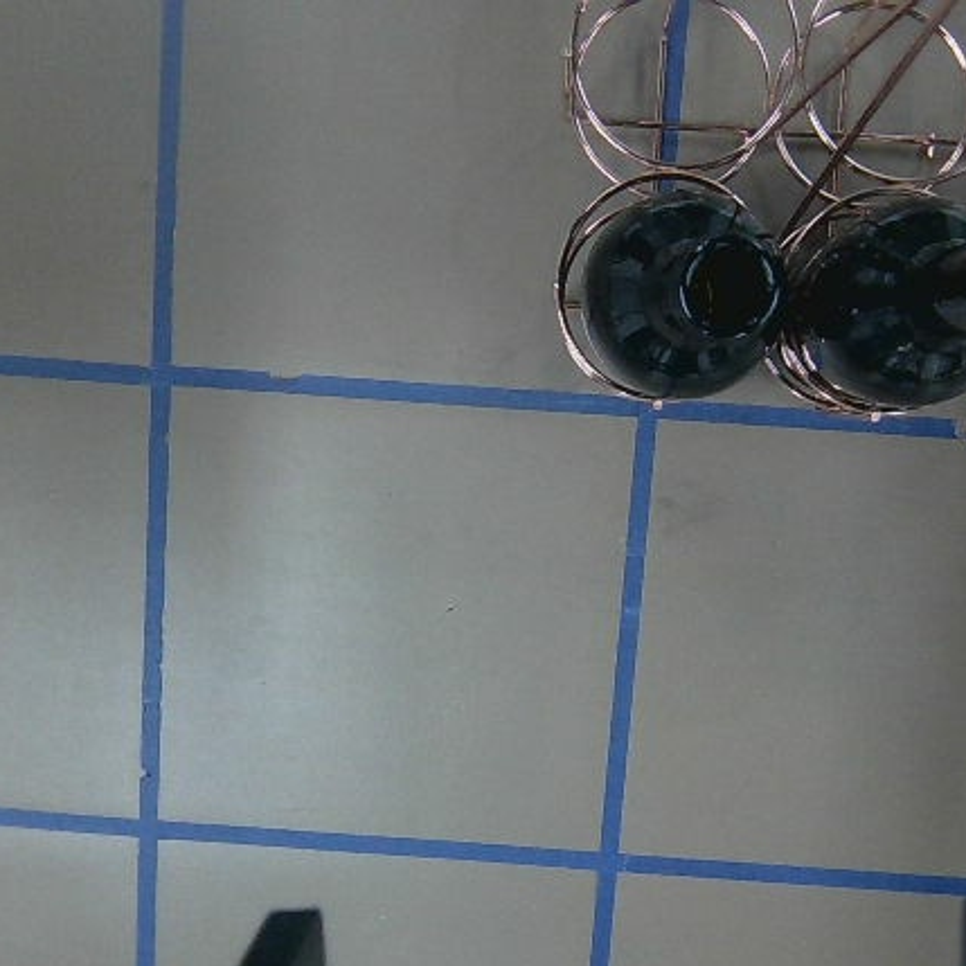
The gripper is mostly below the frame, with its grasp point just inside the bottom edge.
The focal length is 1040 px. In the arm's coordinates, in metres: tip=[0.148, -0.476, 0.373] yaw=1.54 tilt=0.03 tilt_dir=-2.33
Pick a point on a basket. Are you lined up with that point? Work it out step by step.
Basket: pixel (667, 79)
Going straight down, the gripper lands at: (602, 601)
Error right in the picture: about 0.033 m
Error up in the picture: about 0.252 m
Picture right, in the arm's axes = (cos(yaw), sin(yaw)) = (cos(1.54), sin(1.54)) = (0.031, 1.000)
Picture up, in the arm's axes = (-sin(yaw), cos(yaw)) = (-1.000, 0.031)
Move = error right * picture right + error up * picture up = 0.033 * (0.031, 1.000) + 0.252 * (-1.000, 0.031) = (-0.251, 0.041) m
Target = tip + move = (0.148, -0.476) + (-0.251, 0.041) = (-0.103, -0.435) m
Length of the move = sqrt((-0.251)^2 + 0.041^2) = 0.254 m
Lined up (within 0.02 m)? 0.254 >= 0.02, so no
